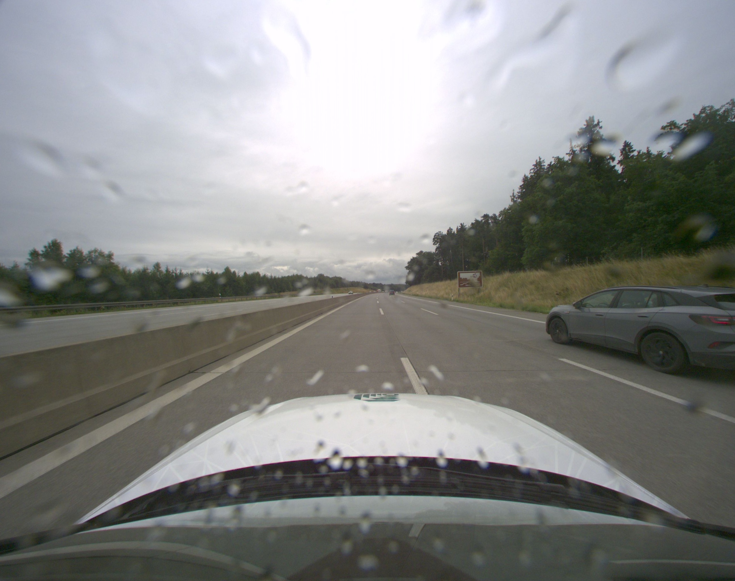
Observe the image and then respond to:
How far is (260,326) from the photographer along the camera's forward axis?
28.8 ft

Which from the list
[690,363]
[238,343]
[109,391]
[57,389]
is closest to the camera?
[57,389]

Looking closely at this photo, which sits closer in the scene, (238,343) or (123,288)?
(238,343)

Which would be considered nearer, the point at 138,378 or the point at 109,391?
the point at 109,391

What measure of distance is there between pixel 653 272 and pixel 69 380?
25792 mm

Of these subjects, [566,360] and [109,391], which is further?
[566,360]

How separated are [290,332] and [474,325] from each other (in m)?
7.54

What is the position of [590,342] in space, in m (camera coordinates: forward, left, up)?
(6.70, -5.30, -1.28)

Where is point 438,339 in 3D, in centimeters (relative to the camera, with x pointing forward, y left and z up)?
(852, -203, -154)

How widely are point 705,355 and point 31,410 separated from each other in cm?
895

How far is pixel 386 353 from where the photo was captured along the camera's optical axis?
6673 mm

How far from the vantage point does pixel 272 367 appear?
5.45m

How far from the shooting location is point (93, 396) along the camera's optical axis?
11.2 feet

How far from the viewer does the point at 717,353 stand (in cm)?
425

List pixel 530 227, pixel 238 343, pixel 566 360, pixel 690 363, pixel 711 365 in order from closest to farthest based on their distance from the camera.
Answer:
pixel 711 365, pixel 690 363, pixel 566 360, pixel 238 343, pixel 530 227

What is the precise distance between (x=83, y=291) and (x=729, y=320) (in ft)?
234

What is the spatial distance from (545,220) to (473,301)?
1904cm

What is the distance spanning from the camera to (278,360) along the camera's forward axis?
6.05m

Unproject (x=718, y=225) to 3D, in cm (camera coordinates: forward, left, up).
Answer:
(1968, -2471, 448)

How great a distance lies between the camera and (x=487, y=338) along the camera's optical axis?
8.46m

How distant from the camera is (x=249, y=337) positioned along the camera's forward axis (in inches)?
311

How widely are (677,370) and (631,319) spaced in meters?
1.09

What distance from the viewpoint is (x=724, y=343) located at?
4136mm
